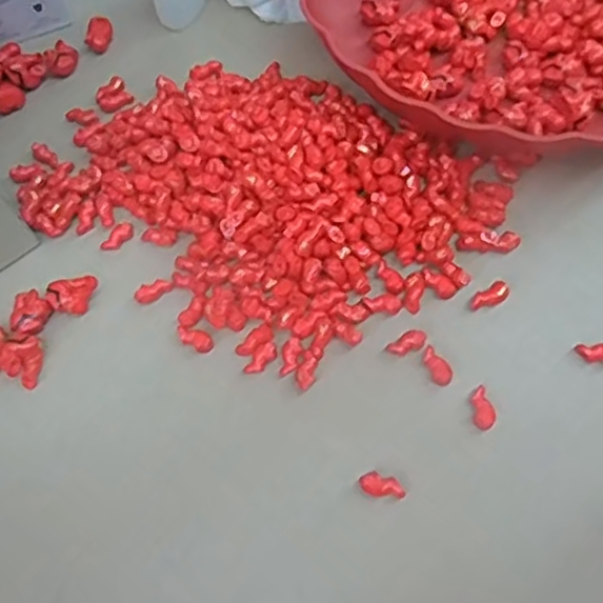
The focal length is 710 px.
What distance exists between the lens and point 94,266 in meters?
0.341

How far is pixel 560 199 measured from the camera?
1.167 ft

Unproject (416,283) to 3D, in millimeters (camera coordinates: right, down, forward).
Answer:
(53, -9, 334)

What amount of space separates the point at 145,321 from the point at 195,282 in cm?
3.0

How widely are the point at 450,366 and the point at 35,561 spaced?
19.8cm

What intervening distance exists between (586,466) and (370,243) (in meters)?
0.131

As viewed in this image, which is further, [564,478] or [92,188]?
[92,188]

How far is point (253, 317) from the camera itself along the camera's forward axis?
0.328 metres

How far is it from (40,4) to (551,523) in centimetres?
36.8

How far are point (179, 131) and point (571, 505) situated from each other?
0.249 m

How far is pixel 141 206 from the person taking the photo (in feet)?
1.140

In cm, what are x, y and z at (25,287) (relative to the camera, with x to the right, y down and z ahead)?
(-13.5, -0.7, 33.7)

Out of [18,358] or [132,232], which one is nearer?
[18,358]

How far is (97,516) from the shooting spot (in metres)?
0.306

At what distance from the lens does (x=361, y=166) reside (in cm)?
34.3

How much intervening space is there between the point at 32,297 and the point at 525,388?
230mm

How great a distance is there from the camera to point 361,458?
1.020ft

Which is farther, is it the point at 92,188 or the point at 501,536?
the point at 92,188

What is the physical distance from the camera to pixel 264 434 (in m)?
0.316

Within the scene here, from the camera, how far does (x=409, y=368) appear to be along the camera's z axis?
32.5 cm

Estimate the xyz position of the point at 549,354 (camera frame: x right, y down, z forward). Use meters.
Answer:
(0.111, 0.023, 0.327)
